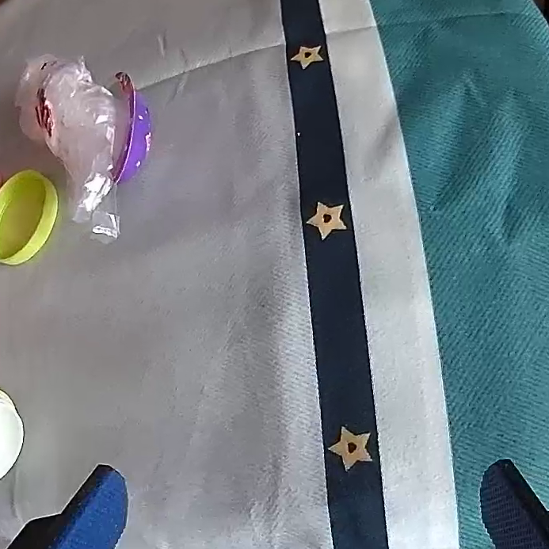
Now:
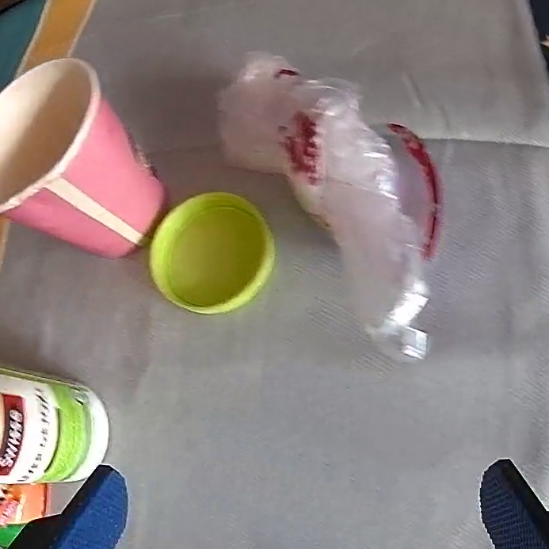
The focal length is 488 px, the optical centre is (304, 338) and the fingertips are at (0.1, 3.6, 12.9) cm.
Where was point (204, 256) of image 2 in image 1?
[20, 221]
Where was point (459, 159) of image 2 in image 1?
[192, 84]
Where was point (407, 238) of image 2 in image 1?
[102, 150]
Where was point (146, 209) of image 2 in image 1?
out of view
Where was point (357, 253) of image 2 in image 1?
[78, 176]
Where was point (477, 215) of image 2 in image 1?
[204, 123]
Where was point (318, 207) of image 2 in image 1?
[57, 152]
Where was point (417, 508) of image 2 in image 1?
[164, 382]
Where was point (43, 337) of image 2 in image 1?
out of view
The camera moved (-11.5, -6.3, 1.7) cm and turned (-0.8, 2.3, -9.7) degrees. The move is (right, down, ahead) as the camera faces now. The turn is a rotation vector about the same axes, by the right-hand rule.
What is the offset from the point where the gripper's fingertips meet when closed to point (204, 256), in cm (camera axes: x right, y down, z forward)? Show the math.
Same point in image 1: (20, 221)
Lens distortion: too large to triangulate
Depth by eye ≈ 21.9 cm
Right of the camera ≈ -4.6 cm
Down from the camera ≈ -3.8 cm
Offset = (right, down, depth) − fingertips = (-4.6, -3.8, 21.9) − (0.1, 3.6, 12.9) = (-4.7, -7.4, 9.0) cm
Between the fingers? no
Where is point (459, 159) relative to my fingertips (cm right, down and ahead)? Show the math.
Same point in image 1: (192, 84)
Lens distortion: too large to triangulate
Depth by eye ≈ 20.5 cm
Right of the camera ≈ 7.1 cm
Down from the camera ≈ -8.2 cm
Offset = (right, down, depth) − fingertips = (7.1, -8.2, 20.5) − (0.1, 3.6, 12.9) = (7.0, -11.8, 7.6) cm
Between the fingers? no
